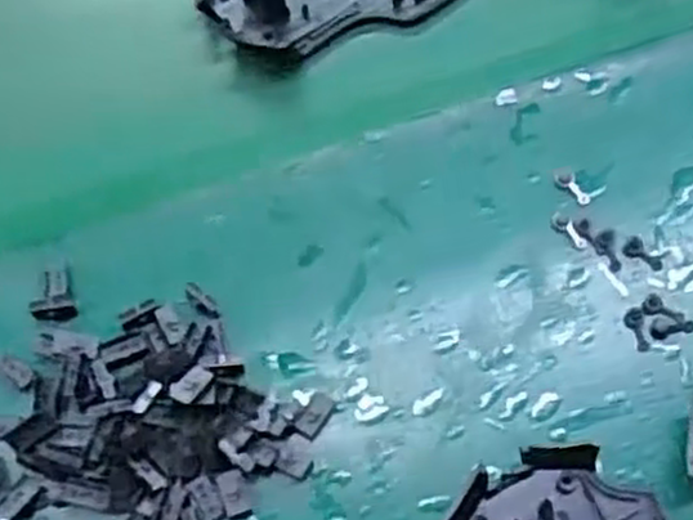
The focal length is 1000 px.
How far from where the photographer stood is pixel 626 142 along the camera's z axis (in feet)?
1.153

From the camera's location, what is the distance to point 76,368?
322mm

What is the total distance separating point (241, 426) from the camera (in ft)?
1.023

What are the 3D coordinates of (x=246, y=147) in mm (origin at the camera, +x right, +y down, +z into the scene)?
(-35, -39, 365)

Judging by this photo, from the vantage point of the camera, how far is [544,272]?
334 mm

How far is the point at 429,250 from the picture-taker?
0.338 metres

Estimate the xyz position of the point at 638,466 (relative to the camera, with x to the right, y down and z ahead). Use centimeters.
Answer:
(9.2, 6.5, 30.6)

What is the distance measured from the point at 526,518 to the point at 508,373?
48 mm

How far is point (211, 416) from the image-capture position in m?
0.313

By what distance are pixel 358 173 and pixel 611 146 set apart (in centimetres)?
8.9

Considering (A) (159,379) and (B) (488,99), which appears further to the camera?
(B) (488,99)

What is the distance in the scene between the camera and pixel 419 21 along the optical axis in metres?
0.386

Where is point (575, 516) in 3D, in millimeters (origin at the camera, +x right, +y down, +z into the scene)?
(70, 79, 299)

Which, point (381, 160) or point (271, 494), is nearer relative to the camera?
point (271, 494)

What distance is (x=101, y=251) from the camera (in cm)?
34.6

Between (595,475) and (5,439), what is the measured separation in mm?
184

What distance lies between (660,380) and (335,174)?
0.131 m

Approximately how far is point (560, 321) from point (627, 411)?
0.037 meters

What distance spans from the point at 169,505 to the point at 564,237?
156 millimetres

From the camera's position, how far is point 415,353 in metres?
0.325
